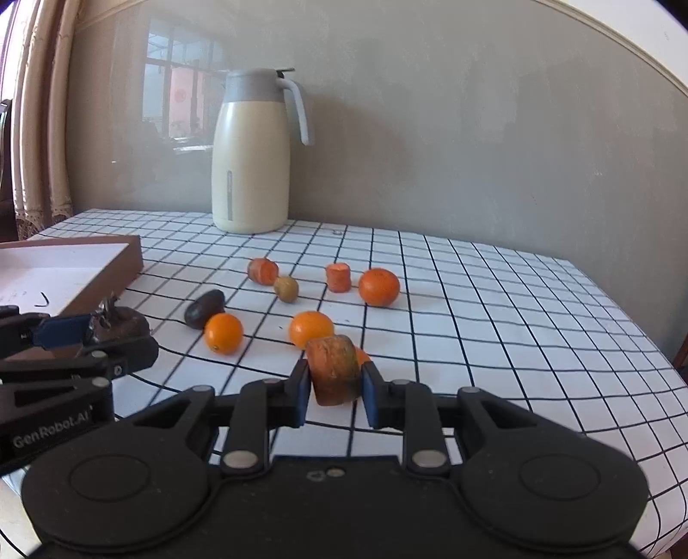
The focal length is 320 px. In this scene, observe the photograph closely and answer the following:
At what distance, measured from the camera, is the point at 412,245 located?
0.52 meters

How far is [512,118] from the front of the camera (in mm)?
468

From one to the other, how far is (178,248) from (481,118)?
0.56 metres

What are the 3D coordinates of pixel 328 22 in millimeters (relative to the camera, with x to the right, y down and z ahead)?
(-16, -498, 435)

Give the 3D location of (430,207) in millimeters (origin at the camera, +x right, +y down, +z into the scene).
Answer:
(176, -160, 572)

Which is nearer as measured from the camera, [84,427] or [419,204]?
[84,427]

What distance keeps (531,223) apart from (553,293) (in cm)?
21.0

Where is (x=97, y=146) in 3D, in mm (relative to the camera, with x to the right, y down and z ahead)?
(-606, -371, 582)

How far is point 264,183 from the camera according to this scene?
473 millimetres

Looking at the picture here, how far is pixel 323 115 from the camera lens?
0.52m

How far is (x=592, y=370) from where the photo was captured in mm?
250

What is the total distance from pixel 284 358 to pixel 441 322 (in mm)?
167

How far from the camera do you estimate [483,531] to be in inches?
1.45

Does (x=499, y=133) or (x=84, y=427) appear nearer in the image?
(x=84, y=427)

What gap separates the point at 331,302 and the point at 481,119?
448mm

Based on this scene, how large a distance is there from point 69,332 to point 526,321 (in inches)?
16.81

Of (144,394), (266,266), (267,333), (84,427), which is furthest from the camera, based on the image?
(266,266)

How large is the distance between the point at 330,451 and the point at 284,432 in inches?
1.26

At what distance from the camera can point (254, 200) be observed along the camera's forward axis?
47.7 cm

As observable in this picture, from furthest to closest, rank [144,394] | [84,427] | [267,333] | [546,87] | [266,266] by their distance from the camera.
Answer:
[546,87]
[266,266]
[267,333]
[144,394]
[84,427]

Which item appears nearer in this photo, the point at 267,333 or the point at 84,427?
the point at 84,427

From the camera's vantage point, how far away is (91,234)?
47.6cm

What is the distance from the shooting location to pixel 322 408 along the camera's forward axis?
21.2 cm
